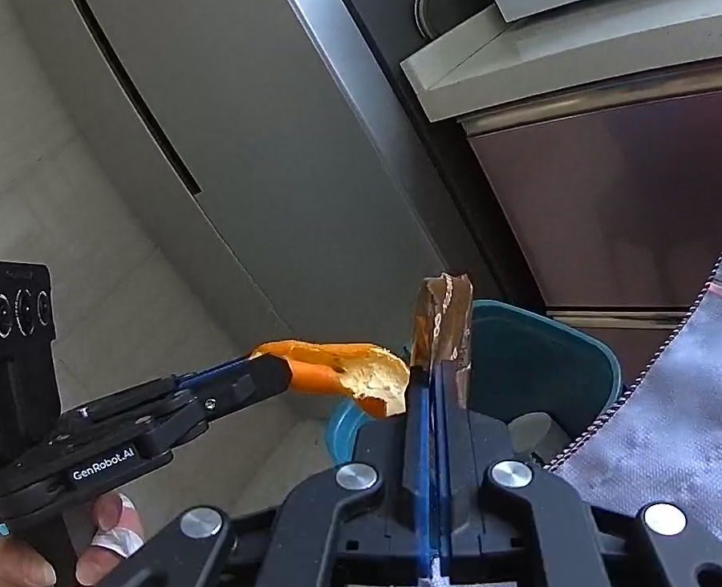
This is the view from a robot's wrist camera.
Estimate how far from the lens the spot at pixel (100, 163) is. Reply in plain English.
Looking through the camera, the spot at pixel (100, 163) is about 108.2 cm away.

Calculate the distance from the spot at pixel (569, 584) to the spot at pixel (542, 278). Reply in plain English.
The estimated distance from the spot at pixel (542, 278) to the spot at pixel (569, 584) is 66.3 cm.

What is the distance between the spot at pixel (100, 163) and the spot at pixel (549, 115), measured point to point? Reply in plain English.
The real-world distance between the spot at pixel (100, 163) and the spot at pixel (549, 115) is approximately 105.7 cm.

